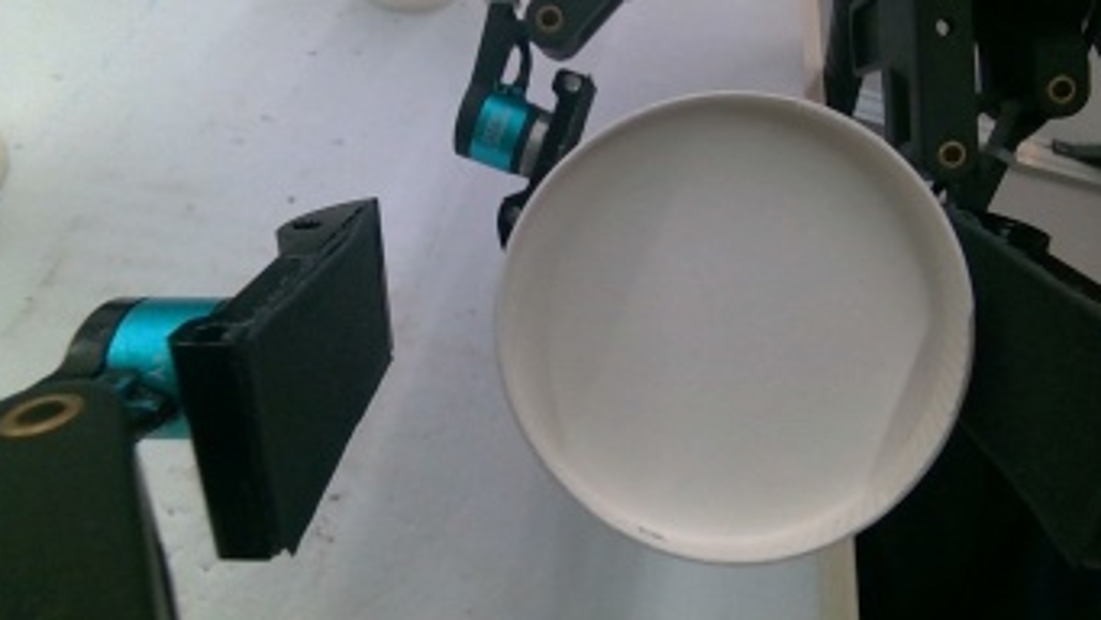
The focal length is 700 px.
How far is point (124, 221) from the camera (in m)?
0.249
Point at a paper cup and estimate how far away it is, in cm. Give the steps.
Position in the image: (737, 295)
Endpoints: (498, 327), (970, 327)
Apparent size = 970 - 498 = 472 px
Real size: about 5.6 cm
Depth = focal length * real size / apparent size = 700 * 5.6 / 472 = 8.3 cm
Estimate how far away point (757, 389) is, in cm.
8.5
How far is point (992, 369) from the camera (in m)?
0.084
